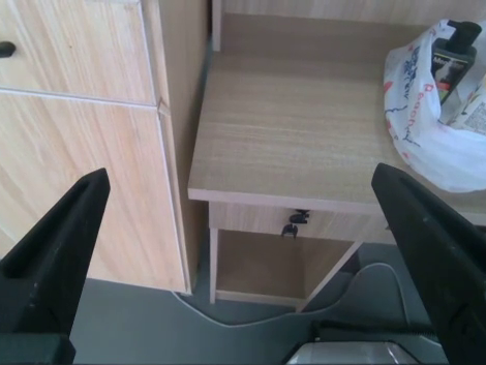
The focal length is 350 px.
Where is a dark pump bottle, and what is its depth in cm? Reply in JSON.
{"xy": [454, 52], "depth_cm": 52.2}
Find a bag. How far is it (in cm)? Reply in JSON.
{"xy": [466, 161], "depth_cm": 44.3}
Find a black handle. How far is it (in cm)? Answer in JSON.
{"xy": [2, 51], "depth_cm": 38.1}
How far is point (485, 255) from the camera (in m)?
0.088
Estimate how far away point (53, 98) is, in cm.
44.4
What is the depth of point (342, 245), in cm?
73.2
